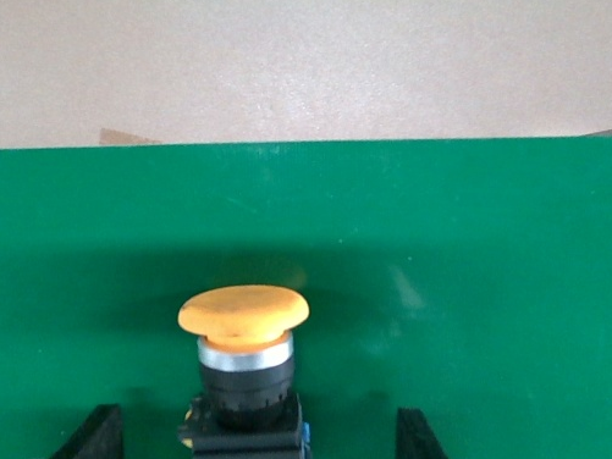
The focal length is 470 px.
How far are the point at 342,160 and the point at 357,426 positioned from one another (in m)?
0.092

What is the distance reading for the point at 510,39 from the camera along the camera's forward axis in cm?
22.1

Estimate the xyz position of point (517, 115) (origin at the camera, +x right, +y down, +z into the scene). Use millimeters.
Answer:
(98, -53, 224)

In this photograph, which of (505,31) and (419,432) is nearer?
(419,432)

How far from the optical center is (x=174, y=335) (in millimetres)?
159

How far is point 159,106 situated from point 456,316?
16.0 centimetres

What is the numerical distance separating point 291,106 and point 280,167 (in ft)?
0.253

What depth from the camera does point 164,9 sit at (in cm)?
21.7

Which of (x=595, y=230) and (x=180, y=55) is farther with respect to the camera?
(x=180, y=55)

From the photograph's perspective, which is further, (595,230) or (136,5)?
(136,5)

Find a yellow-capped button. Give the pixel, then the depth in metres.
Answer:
(244, 375), 0.133 metres

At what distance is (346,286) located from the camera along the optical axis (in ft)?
0.520

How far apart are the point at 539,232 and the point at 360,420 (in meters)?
0.088

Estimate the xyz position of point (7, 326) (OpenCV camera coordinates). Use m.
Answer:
(-0.103, 0.033, 0.158)

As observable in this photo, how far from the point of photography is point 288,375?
0.458ft

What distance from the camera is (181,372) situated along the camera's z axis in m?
0.160

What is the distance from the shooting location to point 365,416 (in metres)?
0.162

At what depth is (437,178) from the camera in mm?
156
